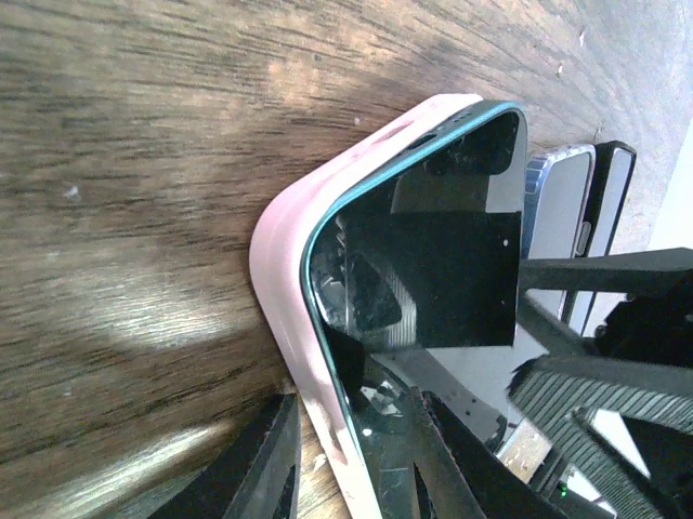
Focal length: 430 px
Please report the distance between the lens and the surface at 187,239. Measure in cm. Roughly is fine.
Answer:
It's about 7 cm away.
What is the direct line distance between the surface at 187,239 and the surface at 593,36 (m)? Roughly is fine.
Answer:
Looks like 0.20 m.
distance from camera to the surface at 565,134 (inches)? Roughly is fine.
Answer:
About 8 in from the camera.
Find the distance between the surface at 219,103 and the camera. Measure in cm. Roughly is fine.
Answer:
Close to 6 cm.
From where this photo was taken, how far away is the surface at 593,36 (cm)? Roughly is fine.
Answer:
Maybe 19 cm.
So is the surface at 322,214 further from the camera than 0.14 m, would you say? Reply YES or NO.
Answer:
NO
